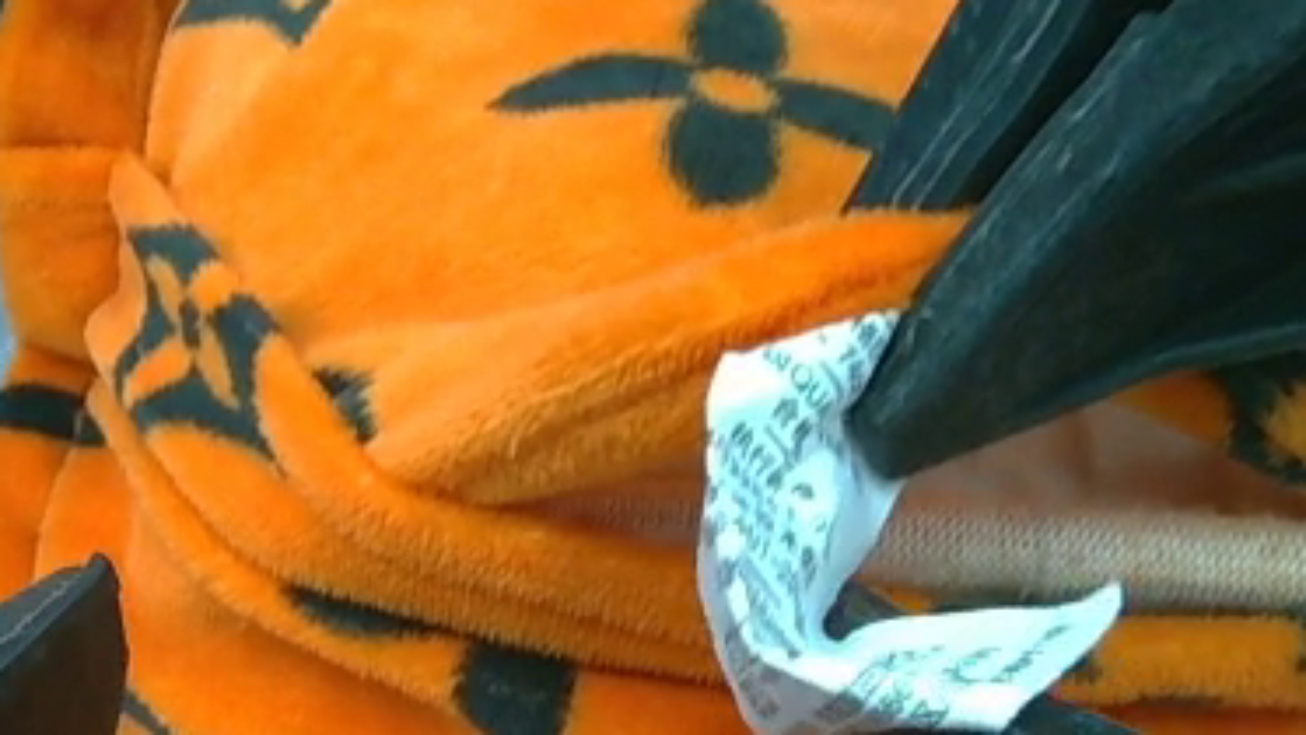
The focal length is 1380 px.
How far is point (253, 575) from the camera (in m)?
0.191
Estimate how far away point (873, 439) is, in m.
0.124
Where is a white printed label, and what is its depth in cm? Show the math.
Pixel: (793, 495)
Endpoints: (711, 388), (995, 730)
Span in pixels = sqrt((995 - 711)**2 + (730 - 388)**2) = 445 px
Real span ~ 3.6 cm
Distance from the camera = focal length * real span / span in pixels = 1380 * 3.6 / 445 = 11.2 cm
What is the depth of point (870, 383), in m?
0.125
